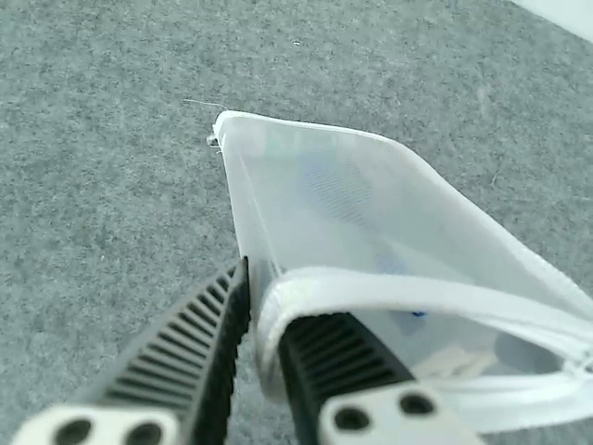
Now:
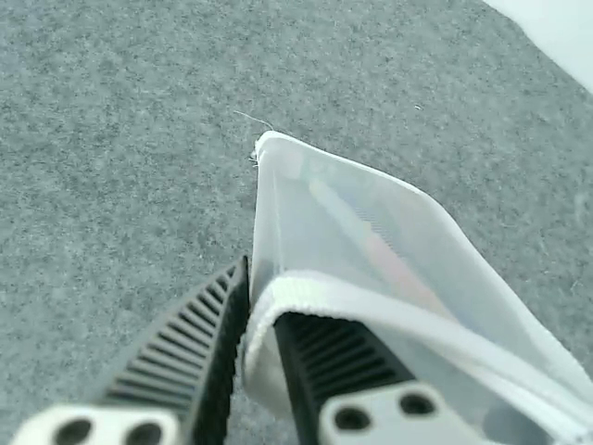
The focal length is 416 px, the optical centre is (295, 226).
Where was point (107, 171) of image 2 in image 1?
out of view
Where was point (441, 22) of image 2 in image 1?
out of view
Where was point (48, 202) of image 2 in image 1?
out of view
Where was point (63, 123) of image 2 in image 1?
out of view
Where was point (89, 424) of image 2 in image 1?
on the gripper
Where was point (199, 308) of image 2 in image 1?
on the gripper
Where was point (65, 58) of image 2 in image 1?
out of view
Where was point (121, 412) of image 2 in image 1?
on the gripper
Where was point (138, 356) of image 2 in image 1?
on the gripper
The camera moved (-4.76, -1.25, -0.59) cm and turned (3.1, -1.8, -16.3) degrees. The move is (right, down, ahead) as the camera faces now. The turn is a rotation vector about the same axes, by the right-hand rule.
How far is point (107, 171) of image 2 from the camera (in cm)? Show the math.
Match in image 1: out of view, so can't triangulate
Depth ≈ 26.6 cm
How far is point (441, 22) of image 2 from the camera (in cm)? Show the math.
Match in image 1: out of view, so can't triangulate
Depth ≈ 36.5 cm
